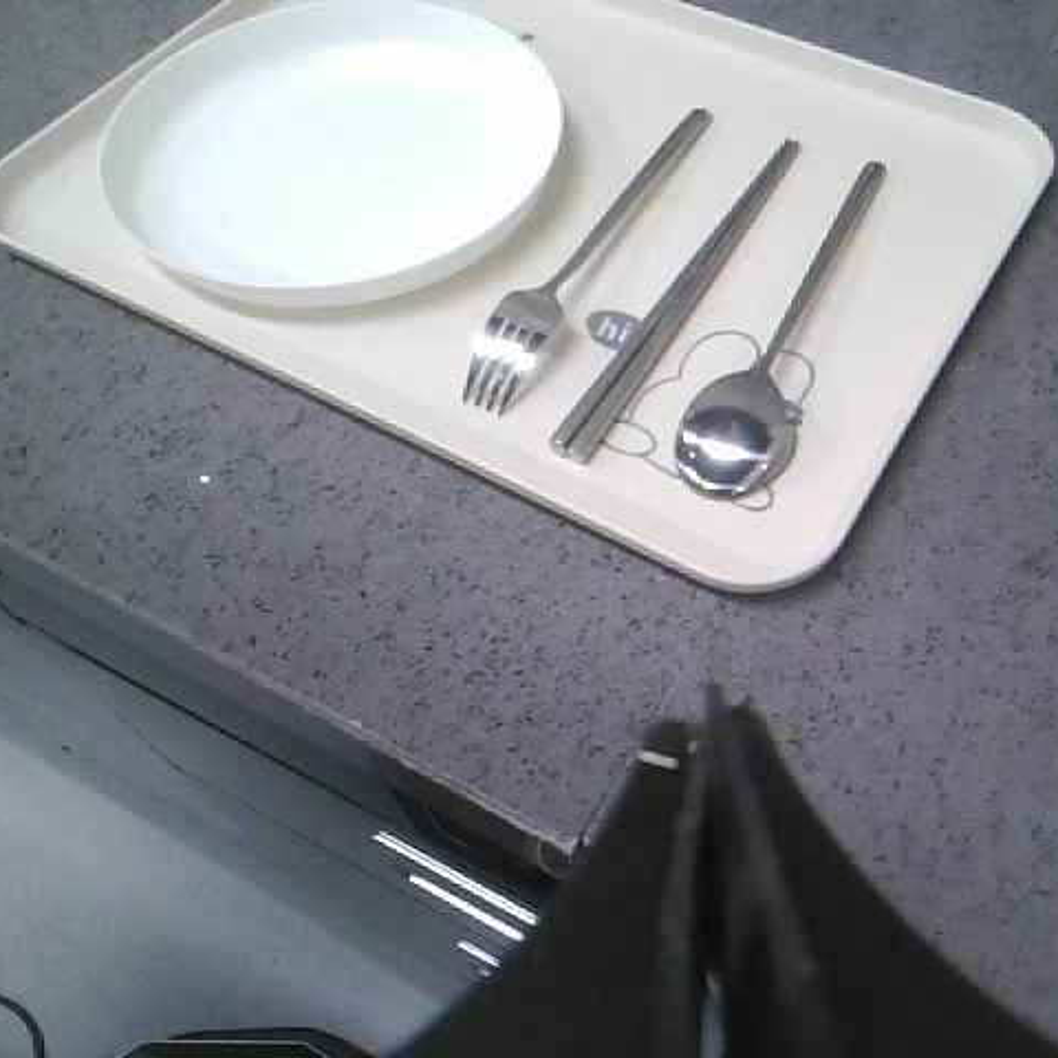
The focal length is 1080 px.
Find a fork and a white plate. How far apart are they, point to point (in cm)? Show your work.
Fork: at (527, 318), depth ≈ 38.7 cm
White plate: at (331, 153), depth ≈ 45.7 cm
Offset in the image plane ≈ 12.2 cm
Depth offset = 45.7 - 38.7 = 7.0 cm
Distance = sqrt(offset in the image plane^2 + depth offset^2) = sqrt(12.2^2 + 7.0^2) = 14.1 cm
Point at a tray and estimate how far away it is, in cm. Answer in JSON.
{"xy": [635, 65], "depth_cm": 49.4}
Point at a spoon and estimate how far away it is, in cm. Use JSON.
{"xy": [737, 430], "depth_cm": 37.6}
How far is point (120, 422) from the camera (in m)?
0.38
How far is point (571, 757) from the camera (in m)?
0.32
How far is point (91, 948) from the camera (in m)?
1.00
